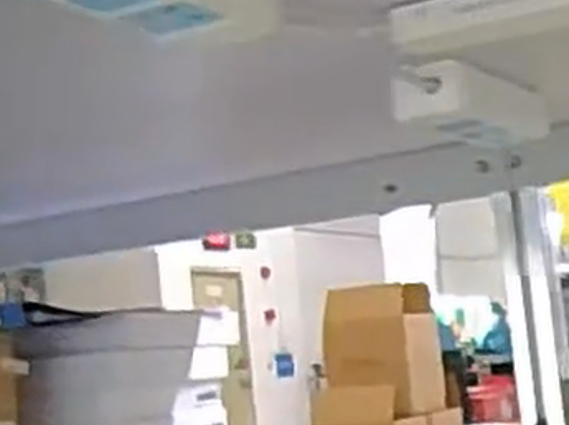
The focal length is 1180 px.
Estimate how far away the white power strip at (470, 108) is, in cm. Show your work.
Edge pixels: (390, 81), (550, 127)
True size ~ 11.1 cm
Size in the image = sqrt((550 - 390)**2 + (127 - 81)**2) = 166 px
Depth = focal length * true size / size in the image = 1180 * 11.1 / 166 = 78.9 cm
